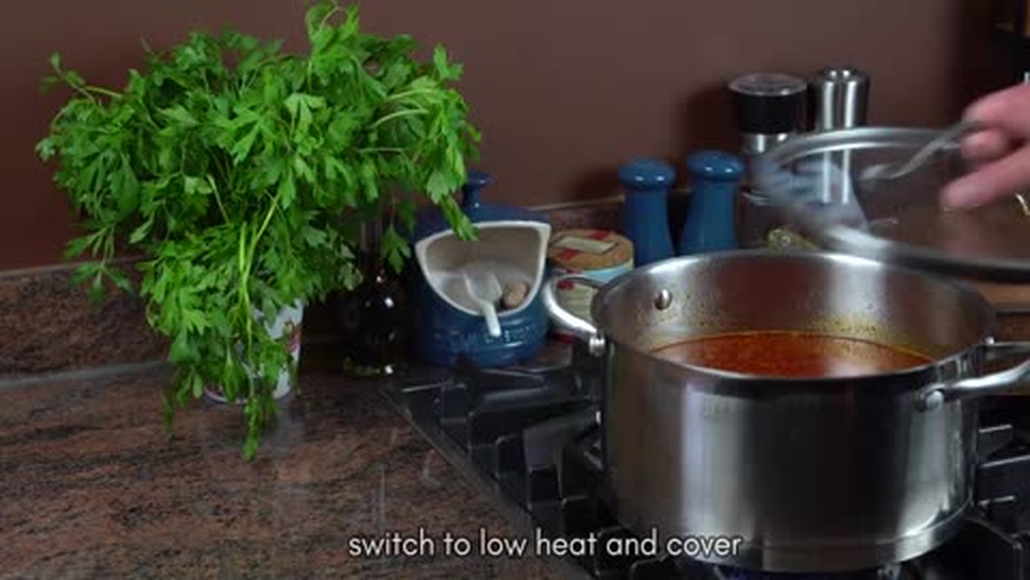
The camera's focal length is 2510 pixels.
The nearer to the camera, of the small tin can at (586, 263) and the spot at (597, 484), is the spot at (597, 484).
The nearer to the camera, of the navy blue pepper grinder at (646, 209) and the spot at (928, 187), is the spot at (928, 187).
From the viewpoint of this photo, the dark glass bottle at (374, 314) is 2.45 m away.
